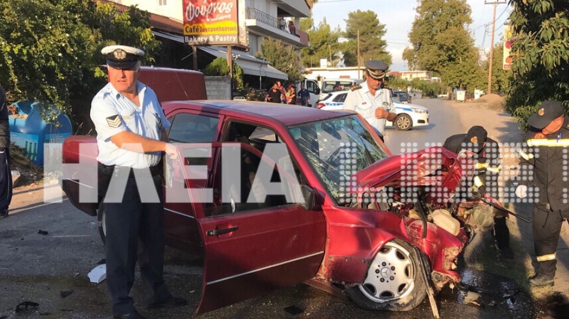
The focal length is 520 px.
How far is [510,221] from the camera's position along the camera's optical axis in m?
6.79

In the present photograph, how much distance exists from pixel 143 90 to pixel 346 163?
5.60 ft

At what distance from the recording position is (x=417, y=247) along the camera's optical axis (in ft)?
12.6

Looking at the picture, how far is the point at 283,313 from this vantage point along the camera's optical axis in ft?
12.9

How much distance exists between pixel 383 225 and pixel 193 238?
1470mm

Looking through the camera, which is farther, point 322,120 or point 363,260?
point 322,120

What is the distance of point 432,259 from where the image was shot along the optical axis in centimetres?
392

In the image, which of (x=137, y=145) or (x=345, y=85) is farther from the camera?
(x=345, y=85)

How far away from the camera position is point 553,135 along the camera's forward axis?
14.1 feet

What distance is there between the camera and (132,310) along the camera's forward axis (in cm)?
362

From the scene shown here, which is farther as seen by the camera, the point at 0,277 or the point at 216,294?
the point at 0,277

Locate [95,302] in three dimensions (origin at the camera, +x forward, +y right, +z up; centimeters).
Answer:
(408, -149, -113)

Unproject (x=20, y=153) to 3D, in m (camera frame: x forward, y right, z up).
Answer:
(9.23, -4.71, 0.11)

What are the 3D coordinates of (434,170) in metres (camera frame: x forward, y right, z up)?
(3.74, 1.08, -0.08)

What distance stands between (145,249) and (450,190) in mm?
2487

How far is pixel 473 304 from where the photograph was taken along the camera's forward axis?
4.12 metres

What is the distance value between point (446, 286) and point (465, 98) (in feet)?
184

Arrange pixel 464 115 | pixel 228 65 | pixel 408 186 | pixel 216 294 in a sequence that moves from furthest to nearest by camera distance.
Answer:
pixel 464 115 → pixel 228 65 → pixel 408 186 → pixel 216 294

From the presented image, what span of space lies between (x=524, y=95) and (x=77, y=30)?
911cm

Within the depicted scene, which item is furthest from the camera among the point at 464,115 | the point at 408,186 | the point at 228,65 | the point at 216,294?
the point at 464,115

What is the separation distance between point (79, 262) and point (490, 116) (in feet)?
80.1

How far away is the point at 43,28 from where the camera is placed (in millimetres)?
9801

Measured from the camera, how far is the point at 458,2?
56799 millimetres
